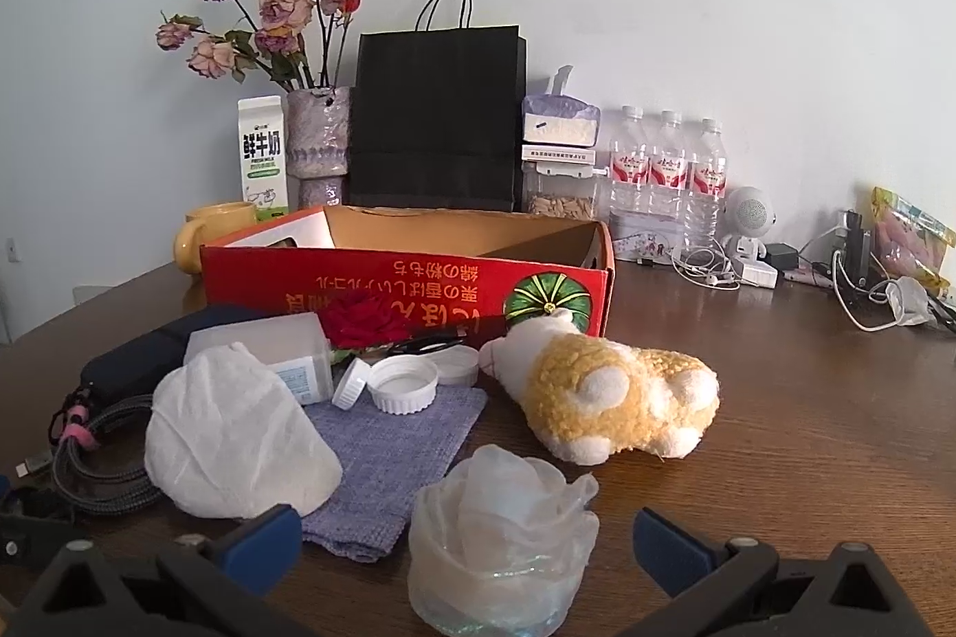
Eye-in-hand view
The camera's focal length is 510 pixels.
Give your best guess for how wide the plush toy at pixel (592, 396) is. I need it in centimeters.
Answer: 6.0cm
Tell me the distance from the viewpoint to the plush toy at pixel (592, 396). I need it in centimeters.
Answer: 22.1cm
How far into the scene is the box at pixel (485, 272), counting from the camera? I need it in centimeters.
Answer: 33.2cm
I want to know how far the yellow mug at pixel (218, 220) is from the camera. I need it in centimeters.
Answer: 53.9cm
